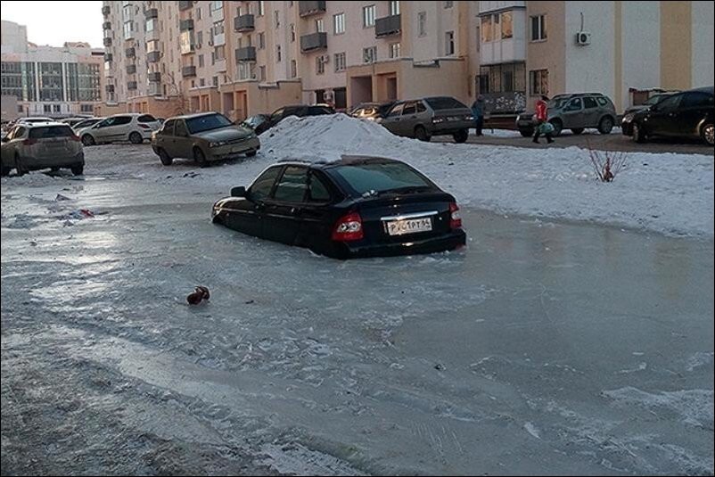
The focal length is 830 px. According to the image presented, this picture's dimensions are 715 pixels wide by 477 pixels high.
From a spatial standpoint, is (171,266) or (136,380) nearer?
(136,380)

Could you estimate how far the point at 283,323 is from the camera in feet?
22.9

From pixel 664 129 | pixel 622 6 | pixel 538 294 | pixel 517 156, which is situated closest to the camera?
pixel 622 6

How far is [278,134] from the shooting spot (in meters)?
28.0

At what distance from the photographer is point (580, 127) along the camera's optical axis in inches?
766

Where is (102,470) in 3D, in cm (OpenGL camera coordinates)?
(-121, -110, -395)

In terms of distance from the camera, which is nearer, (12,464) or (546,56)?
(12,464)

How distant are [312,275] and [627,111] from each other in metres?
3.71

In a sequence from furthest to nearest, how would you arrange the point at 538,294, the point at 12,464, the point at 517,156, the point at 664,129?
the point at 517,156 → the point at 664,129 → the point at 538,294 → the point at 12,464

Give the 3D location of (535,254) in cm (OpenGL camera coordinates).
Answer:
(206, -19, -965)

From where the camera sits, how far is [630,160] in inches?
351

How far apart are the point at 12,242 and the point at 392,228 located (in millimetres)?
6089

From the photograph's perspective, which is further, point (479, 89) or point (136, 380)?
point (479, 89)

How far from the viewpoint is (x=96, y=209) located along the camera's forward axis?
1580 centimetres

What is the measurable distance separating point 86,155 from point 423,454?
100 feet

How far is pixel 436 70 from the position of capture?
19.2 meters

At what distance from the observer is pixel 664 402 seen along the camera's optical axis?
4.91m

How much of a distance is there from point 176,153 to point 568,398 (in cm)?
2273

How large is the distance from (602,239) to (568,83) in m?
3.11

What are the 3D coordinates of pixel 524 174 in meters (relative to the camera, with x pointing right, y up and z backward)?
(2.97, 1.14, -14.81)

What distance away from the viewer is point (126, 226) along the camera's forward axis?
13.2 metres

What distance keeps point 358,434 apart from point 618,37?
9.73 ft

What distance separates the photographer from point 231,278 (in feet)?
28.9
